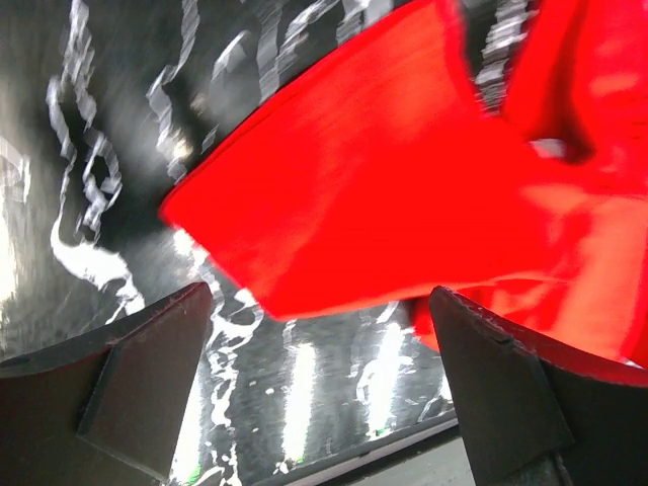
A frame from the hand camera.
1. In this picture, how far from the camera is the point at <402, 129>?
~21 centimetres.
2. Camera-to-point at <461, 419> range?
~12 centimetres.
3. I want to know how far the point at <20, 334> is from the camera.
~16 centimetres.
4. Nearer to camera: the point at <258, 208>, or the point at <532, 36>?
The point at <258, 208>.
5. What is the depth value of the point at <463, 27>?
~21 centimetres.
